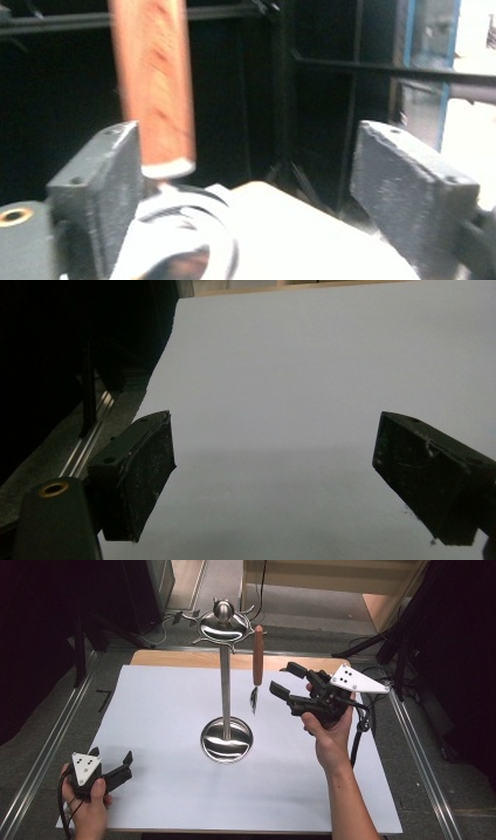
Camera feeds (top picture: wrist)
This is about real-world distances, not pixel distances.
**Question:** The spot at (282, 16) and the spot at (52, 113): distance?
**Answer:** 0.8 meters.

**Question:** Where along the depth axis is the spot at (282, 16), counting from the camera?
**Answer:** 1.2 meters.

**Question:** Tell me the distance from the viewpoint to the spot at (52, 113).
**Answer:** 1.0 meters.

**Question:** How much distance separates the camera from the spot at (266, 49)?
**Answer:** 1.3 meters.

